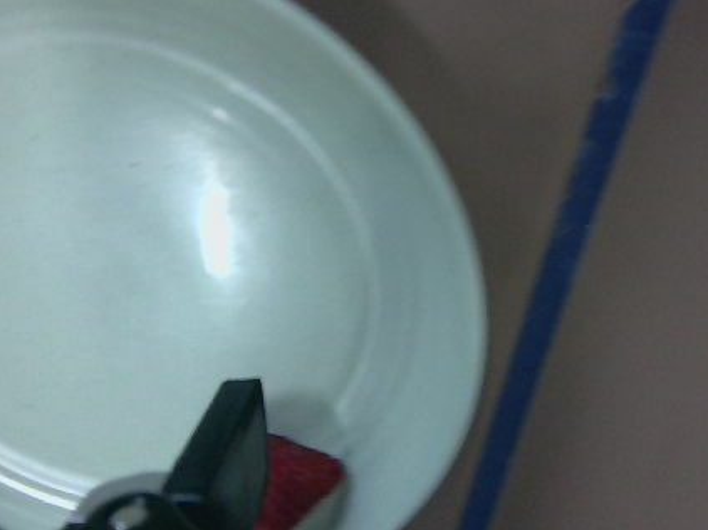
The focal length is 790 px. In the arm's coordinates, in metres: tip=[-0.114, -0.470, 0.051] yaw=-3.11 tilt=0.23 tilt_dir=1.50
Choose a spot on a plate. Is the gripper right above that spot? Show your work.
Plate: pixel (165, 193)
Going straight down, the gripper lands at: (493, 267)
Error right in the picture ~ -0.082 m
Error up in the picture ~ 0.025 m
Picture right, in the arm's axes = (cos(yaw), sin(yaw)) = (cos(-3.11), sin(-3.11)) = (-1.000, -0.032)
Picture up, in the arm's axes = (-sin(yaw), cos(yaw)) = (0.032, -1.000)
Move = error right * picture right + error up * picture up = -0.082 * (-1.000, -0.032) + 0.025 * (0.032, -1.000) = (0.083, -0.022) m
New position = tip + move = (-0.114, -0.470) + (0.083, -0.022) = (-0.031, -0.492) m
Distance to move = sqrt(0.083**2 + (-0.022)**2) = 0.086 m
Lined up (within 0.02 m)? 0.086 >= 0.02, so no
